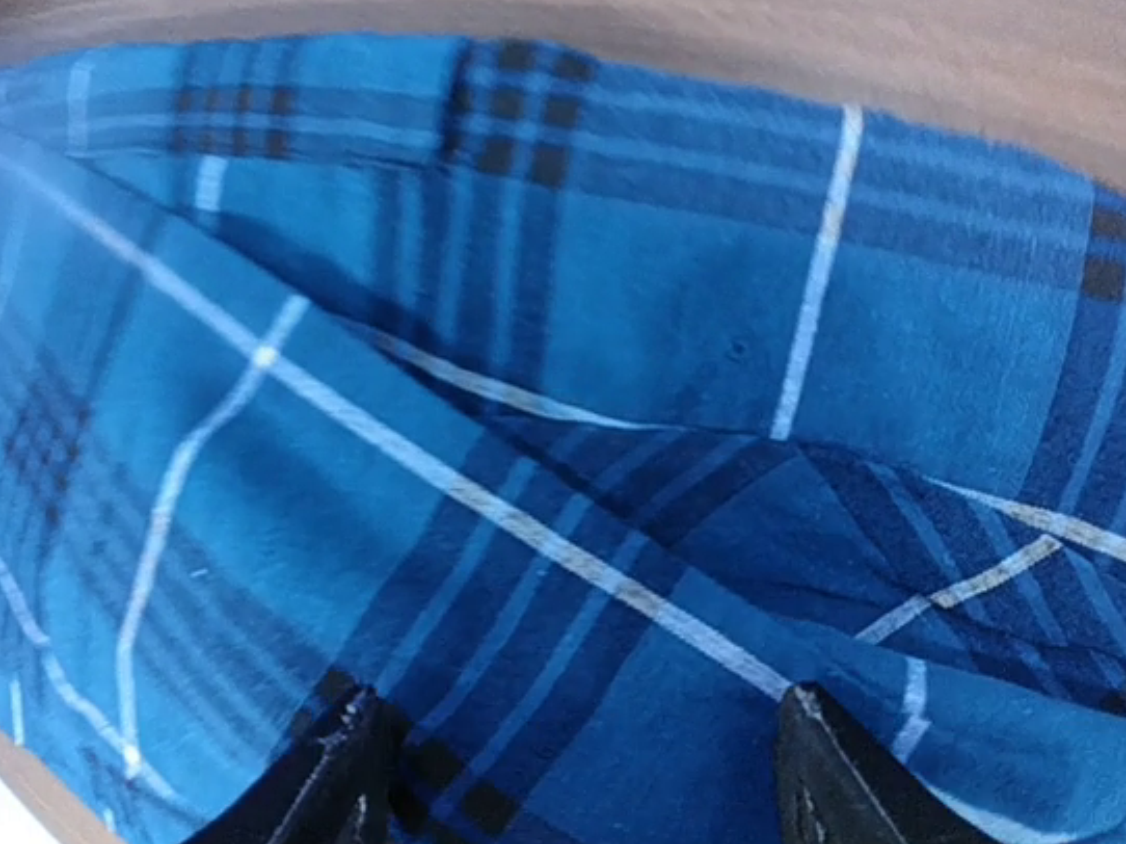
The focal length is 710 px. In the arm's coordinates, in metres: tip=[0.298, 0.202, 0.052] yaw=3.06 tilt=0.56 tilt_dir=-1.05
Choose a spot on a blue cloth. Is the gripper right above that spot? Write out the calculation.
Blue cloth: at (576, 402)
Going straight down, the gripper lands at: (582, 728)
Offset right in the image ≈ -0.008 m
Offset up in the image ≈ 0.047 m
Image right, in the arm's axes = (cos(yaw), sin(yaw)) = (cos(3.06), sin(3.06)) = (-0.997, 0.082)
Image up, in the arm's axes = (-sin(yaw), cos(yaw)) = (-0.082, -0.997)
Move = offset right × image right + offset up × image up = -0.008 × (-0.997, 0.082) + 0.047 × (-0.082, -0.997) = (0.004, -0.048) m
Target = tip + move = (0.298, 0.202) + (0.004, -0.048) = (0.302, 0.154) m
Distance to move = √(0.004² + (-0.048)²) = 0.048 m
Lined up (within 0.02 m)? 0.048 ≥ 0.02, so no
